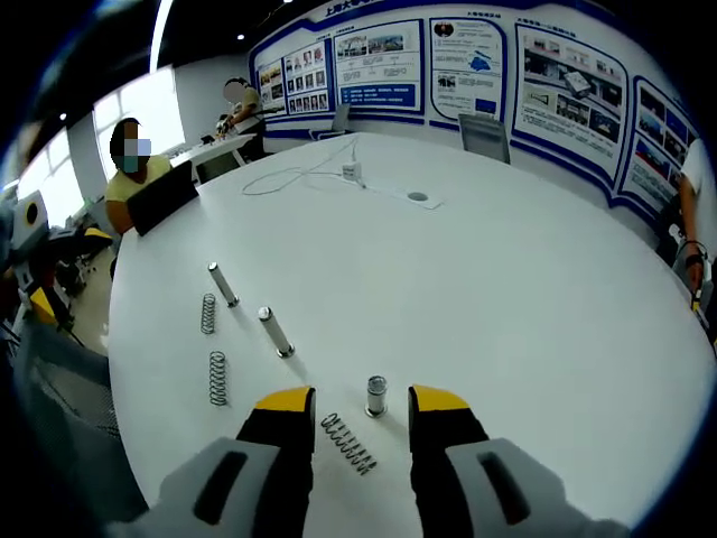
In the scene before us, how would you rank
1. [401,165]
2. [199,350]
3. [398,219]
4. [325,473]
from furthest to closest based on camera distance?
[401,165], [398,219], [199,350], [325,473]

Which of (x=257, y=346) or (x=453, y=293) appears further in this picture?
(x=453, y=293)

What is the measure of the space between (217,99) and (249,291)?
16.406 ft

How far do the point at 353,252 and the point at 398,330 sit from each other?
12.9 cm

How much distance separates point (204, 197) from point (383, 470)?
28.44 inches

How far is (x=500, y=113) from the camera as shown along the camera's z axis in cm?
130.9

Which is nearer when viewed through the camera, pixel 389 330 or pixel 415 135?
pixel 389 330

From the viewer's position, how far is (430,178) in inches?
20.16

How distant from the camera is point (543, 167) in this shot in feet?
4.325

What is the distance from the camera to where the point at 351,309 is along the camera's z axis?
237 millimetres

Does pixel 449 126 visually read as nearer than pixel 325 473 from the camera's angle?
No

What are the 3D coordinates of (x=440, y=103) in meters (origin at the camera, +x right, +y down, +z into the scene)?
(0.697, -1.558, 1.602)

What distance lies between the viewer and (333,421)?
0.510ft

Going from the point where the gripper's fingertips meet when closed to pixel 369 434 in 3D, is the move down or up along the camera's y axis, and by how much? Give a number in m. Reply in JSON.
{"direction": "down", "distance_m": 0.055}

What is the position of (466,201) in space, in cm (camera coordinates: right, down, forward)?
(20.8, -15.4, 42.3)

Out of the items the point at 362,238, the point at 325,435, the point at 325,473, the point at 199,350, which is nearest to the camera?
the point at 325,473

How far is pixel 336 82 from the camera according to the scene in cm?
210.8

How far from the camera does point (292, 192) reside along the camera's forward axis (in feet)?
1.565

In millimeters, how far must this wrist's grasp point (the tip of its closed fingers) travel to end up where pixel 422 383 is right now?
74

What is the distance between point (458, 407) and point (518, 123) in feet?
6.888

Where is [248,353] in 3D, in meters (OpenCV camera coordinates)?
(-0.110, 0.073, 0.200)

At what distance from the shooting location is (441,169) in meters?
0.572

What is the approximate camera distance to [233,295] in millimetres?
242

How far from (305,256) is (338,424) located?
0.705 ft

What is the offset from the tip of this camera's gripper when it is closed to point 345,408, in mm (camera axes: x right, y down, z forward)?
(-18, 41, 39)

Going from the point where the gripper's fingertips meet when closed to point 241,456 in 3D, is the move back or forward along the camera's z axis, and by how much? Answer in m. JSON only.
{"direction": "back", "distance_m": 0.079}

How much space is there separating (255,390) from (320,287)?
13.3cm
